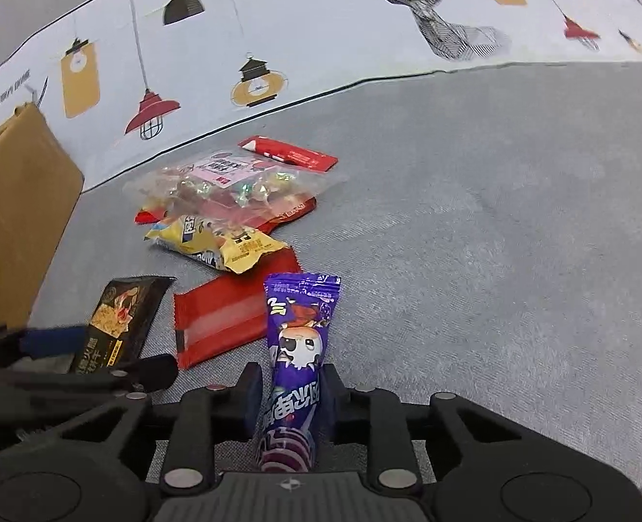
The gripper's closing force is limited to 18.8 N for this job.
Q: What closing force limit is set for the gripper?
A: 18.8 N
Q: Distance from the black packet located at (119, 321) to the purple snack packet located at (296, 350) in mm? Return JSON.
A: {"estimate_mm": 126}
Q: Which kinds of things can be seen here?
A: Snack packets, a clear candy bag, a brown cardboard-like object, a black gripper, lamp-print covering
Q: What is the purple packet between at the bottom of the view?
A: The black gripper's jaws
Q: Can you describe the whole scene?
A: Several colourful snack packets lie together on a grey fabric surface, with a black gripper reaching in from the bottom. A brown cardboard-like object is at the left edge. Behind the surface is a white covering printed with hanging lamps.
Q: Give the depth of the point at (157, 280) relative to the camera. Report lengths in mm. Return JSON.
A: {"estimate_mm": 217}
